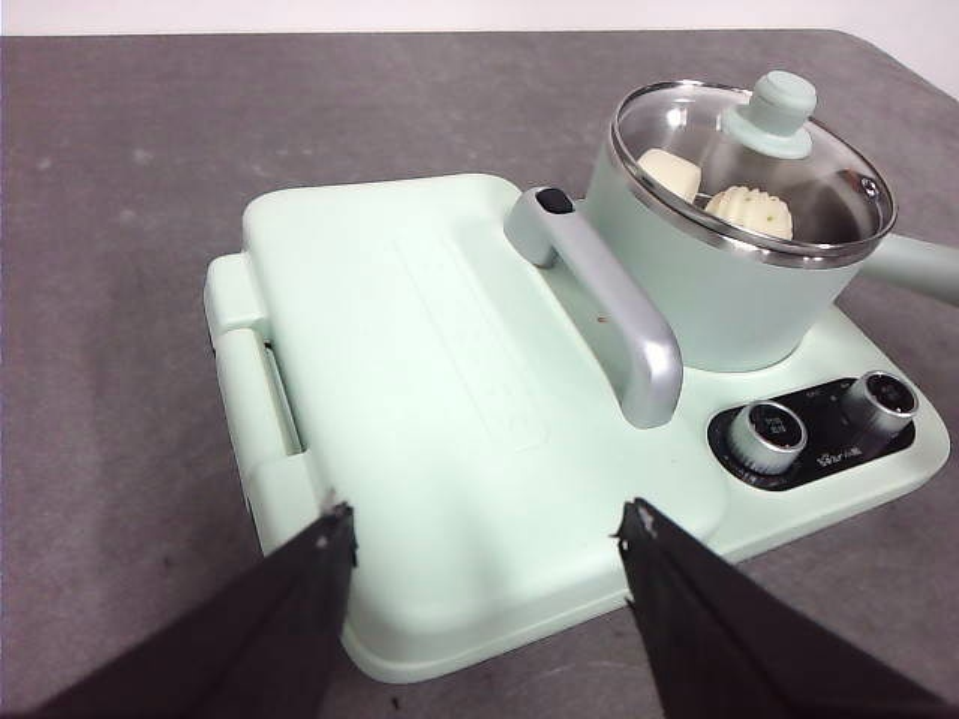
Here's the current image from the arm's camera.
To point right at the lid knob, I need to shift 0.144 meters to the right and 0.060 meters up.
To point right at the curved chrome handle at (544, 225), I need to shift 0.026 meters to the right and 0.016 meters up.
The gripper's remaining advance to be level with the lid knob is 0.274 meters.
The gripper's remaining advance to be level with the curved chrome handle at (544, 225) is 0.235 meters.
